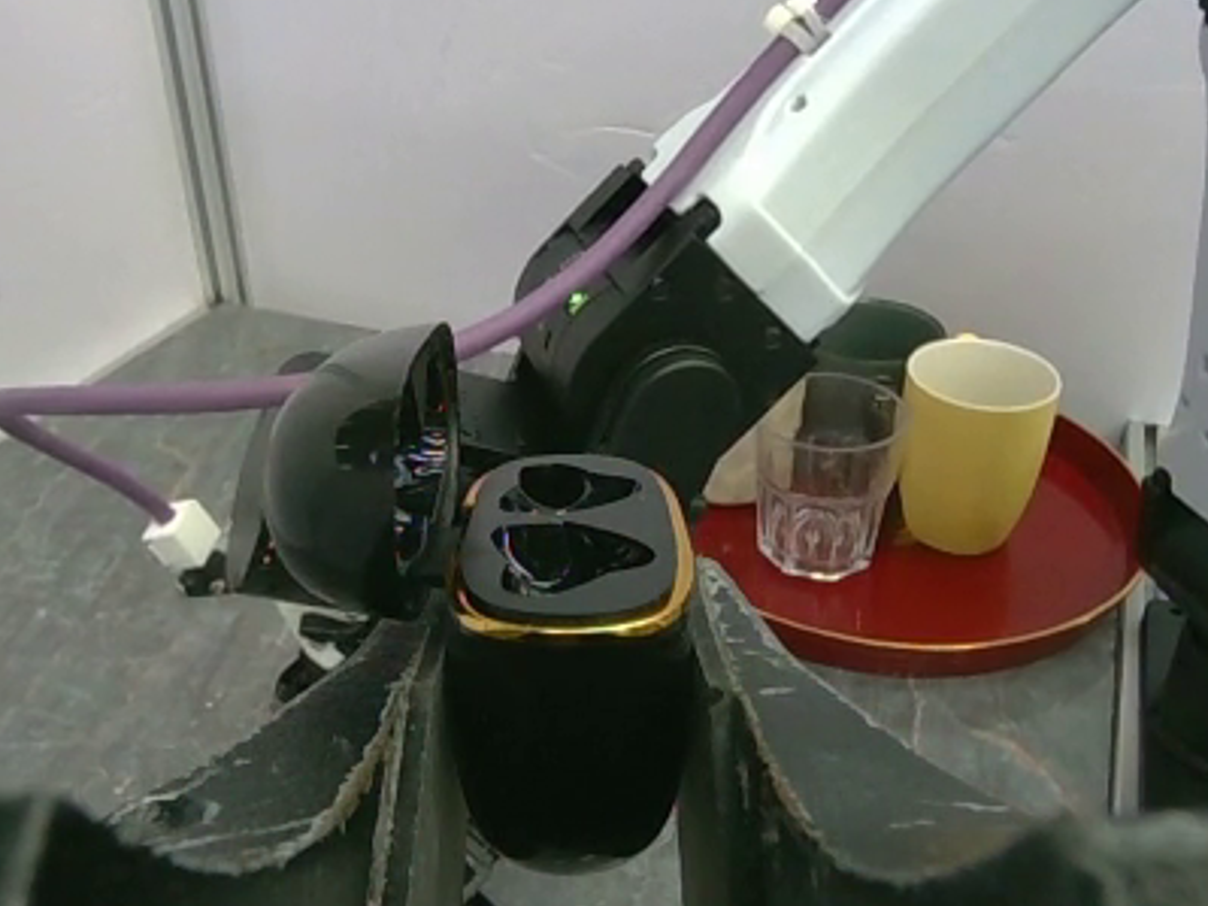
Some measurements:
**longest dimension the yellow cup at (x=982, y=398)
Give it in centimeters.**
around 12.0 centimeters

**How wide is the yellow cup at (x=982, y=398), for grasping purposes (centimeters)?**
around 7.3 centimeters

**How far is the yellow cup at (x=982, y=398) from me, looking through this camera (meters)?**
around 0.659 meters

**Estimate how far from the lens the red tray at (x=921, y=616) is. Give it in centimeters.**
around 62.7 centimeters

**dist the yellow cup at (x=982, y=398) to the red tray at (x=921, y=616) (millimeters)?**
around 128 millimeters

